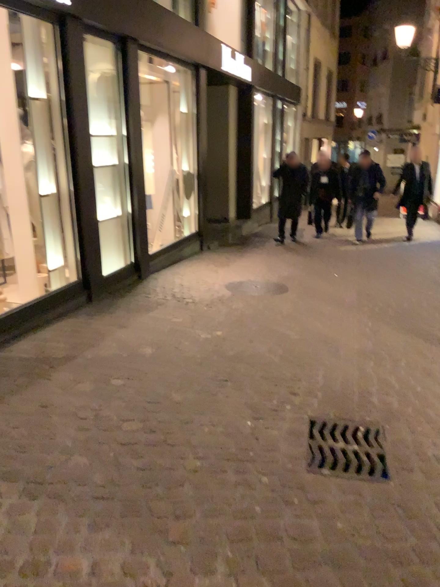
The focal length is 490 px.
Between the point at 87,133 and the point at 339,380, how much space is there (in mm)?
3071

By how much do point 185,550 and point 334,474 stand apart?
799 mm

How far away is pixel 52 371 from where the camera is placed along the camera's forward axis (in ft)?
10.3

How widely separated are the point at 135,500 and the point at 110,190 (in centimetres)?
344

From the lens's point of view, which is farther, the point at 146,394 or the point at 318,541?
the point at 146,394

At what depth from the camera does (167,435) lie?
2.43 metres

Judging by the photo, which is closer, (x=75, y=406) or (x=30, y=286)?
(x=75, y=406)

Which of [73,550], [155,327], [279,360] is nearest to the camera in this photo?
[73,550]

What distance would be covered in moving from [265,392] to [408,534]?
1.23 meters

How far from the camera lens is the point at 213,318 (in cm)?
425

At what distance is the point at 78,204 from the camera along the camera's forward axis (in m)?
4.44

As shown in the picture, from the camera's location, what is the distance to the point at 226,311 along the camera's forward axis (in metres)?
4.44

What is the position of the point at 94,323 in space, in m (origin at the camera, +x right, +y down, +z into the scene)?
(-1.04, 0.30, 4.04)

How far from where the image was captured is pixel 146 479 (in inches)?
82.1

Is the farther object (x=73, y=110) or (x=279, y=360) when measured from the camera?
(x=73, y=110)

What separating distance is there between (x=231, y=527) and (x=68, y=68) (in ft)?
12.8

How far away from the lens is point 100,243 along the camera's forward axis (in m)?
4.76

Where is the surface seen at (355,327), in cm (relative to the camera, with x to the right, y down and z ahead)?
(116, 35, 412)

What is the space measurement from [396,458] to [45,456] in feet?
5.39

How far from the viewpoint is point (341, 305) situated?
4770 mm

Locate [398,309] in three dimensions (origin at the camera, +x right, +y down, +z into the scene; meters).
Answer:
(1.74, 0.22, 4.70)

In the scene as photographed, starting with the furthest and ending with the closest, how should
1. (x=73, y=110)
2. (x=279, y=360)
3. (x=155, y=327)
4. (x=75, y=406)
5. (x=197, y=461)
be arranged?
(x=73, y=110), (x=155, y=327), (x=279, y=360), (x=75, y=406), (x=197, y=461)

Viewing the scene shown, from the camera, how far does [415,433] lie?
2.52m
